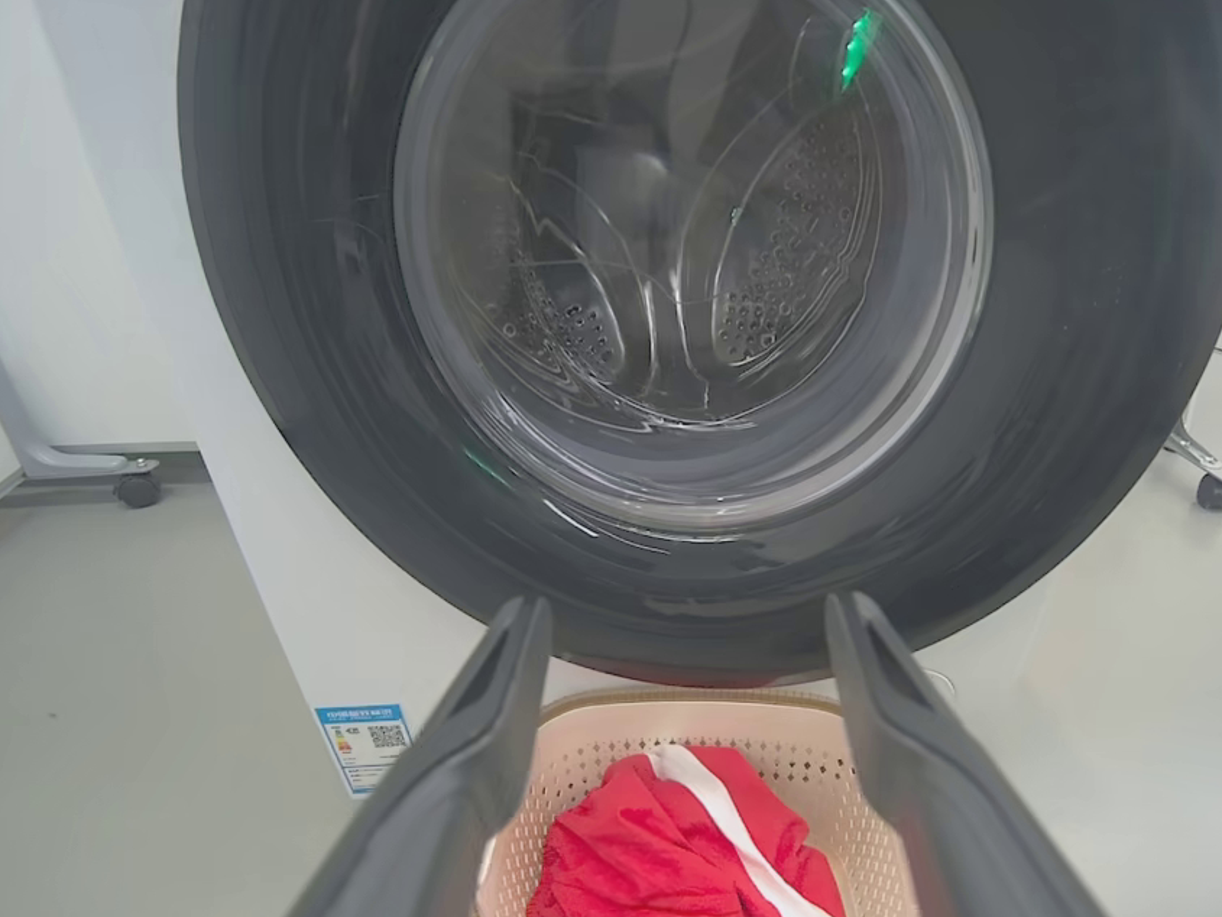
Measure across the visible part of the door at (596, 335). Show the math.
True span ~ 48.3 cm
Edge pixels: (227, 335), (1218, 335)
Span in the image = 1218 - 227 = 991 px
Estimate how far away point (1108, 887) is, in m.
0.550
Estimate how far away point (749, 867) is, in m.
0.470
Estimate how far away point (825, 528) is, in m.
0.406
